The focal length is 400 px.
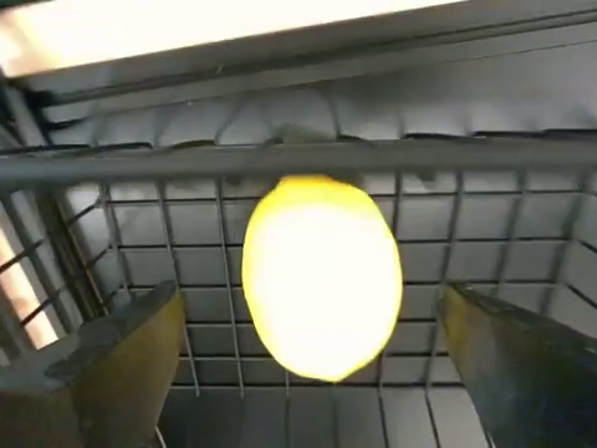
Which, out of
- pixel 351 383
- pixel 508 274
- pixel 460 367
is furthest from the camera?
pixel 351 383

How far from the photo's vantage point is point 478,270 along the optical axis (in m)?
0.202

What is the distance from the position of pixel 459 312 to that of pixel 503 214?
4.33 inches

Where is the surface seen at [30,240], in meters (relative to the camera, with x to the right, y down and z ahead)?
(-0.126, 0.008, 0.182)

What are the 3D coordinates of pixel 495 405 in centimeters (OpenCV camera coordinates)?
(4.1, 3.7, 8.4)

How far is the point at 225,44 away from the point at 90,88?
5.4cm

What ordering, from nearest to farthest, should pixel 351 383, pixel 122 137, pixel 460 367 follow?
pixel 460 367, pixel 122 137, pixel 351 383

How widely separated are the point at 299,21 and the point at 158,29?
0.053 metres

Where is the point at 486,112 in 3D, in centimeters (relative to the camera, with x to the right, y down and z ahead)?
(7.6, -4.5, 16.7)

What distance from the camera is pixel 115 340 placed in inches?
2.71

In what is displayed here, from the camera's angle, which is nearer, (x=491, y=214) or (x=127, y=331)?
(x=127, y=331)

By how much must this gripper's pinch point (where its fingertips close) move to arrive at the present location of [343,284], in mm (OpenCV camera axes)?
(12, 2, 39)

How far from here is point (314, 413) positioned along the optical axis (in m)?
0.249

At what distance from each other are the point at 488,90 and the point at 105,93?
149mm

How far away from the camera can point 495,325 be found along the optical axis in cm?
8.3

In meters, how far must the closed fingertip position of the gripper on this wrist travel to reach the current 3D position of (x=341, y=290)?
0.041

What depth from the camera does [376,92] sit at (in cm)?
16.4

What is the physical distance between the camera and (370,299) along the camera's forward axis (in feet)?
0.495

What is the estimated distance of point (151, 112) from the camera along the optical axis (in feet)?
0.542

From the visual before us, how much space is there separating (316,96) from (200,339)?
145mm

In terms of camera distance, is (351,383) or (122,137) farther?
(351,383)

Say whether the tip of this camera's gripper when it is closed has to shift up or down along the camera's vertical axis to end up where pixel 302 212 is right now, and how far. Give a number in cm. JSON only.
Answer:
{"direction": "up", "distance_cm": 2.4}

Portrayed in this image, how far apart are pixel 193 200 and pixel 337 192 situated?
76 millimetres

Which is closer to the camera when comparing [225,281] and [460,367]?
[460,367]

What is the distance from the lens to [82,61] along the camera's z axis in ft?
0.508

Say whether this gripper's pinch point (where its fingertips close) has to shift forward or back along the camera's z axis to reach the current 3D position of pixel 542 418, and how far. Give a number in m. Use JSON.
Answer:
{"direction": "back", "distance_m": 0.038}

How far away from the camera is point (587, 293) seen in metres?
0.206
